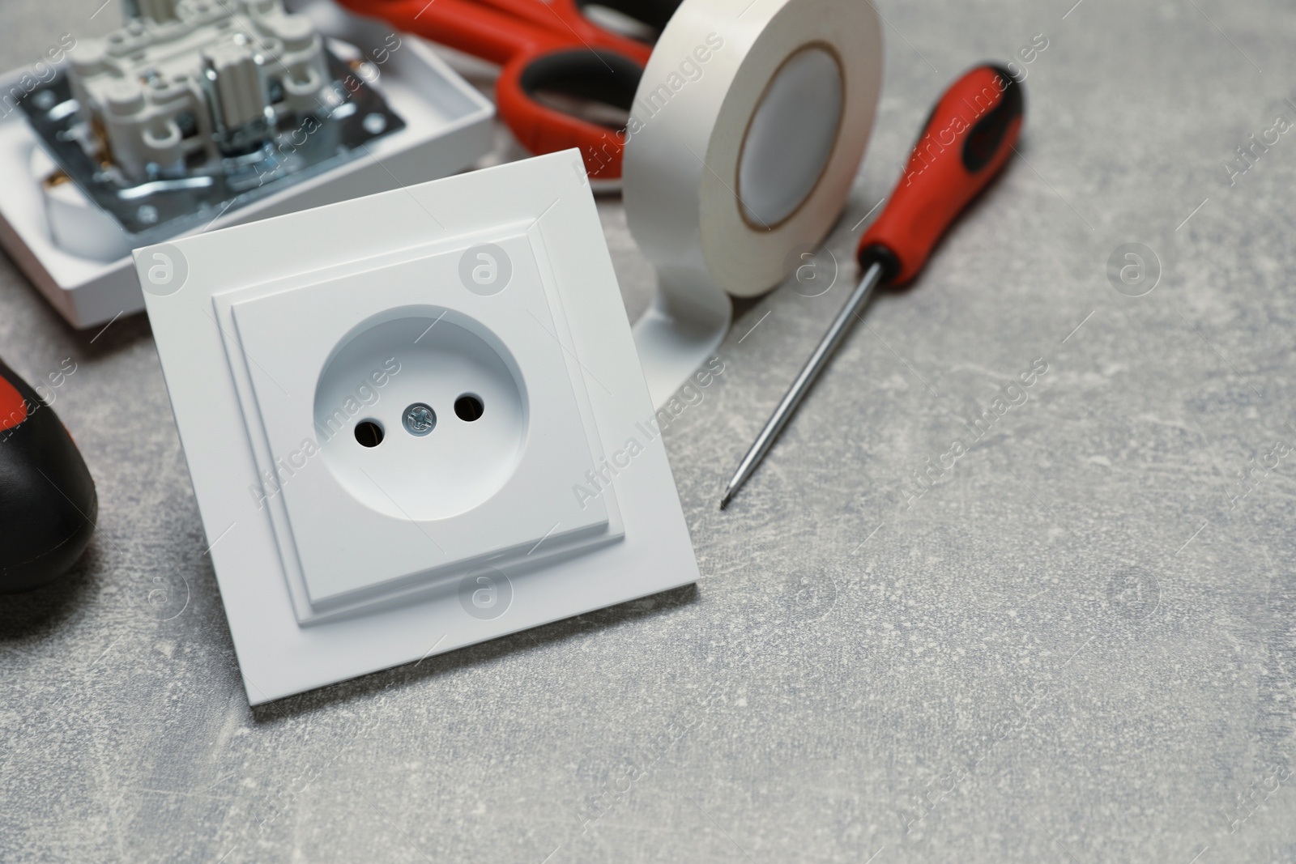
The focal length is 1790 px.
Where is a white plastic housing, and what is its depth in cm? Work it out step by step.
Pixel: (427, 485)
Edge pixels: (155, 337), (679, 508)
Apparent size = √((679 − 155)² + (508 − 337)²) = 551 px
Physical size ≈ 9.6 cm
Depth = focal length × physical size ÷ apparent size = 1790 × 9.6 ÷ 551 = 31.2 cm
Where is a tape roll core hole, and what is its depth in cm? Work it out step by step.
Pixel: (790, 136)
Edge pixels: (756, 227), (824, 47)
Apparent size = √((824 − 756)² + (227 − 47)²) = 192 px
Physical size ≈ 3.8 cm
Depth = focal length × physical size ÷ apparent size = 1790 × 3.8 ÷ 192 = 35.4 cm
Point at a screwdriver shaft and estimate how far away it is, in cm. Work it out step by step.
Pixel: (803, 378)
Edge pixels: (721, 508), (879, 265)
Apparent size = √((879 − 721)² + (508 − 265)²) = 290 px
Physical size ≈ 5.8 cm
Depth = focal length × physical size ÷ apparent size = 1790 × 5.8 ÷ 290 = 35.8 cm
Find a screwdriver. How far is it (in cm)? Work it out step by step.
Pixel: (915, 215)
Edge pixels: (721, 507), (1008, 75)
Apparent size = √((1008 − 721)² + (507 − 75)²) = 519 px
Physical size ≈ 10.9 cm
Depth = focal length × physical size ÷ apparent size = 1790 × 10.9 ÷ 519 = 37.6 cm
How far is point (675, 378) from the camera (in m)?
0.36
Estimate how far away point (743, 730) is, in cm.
31.0
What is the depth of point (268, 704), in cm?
31.2
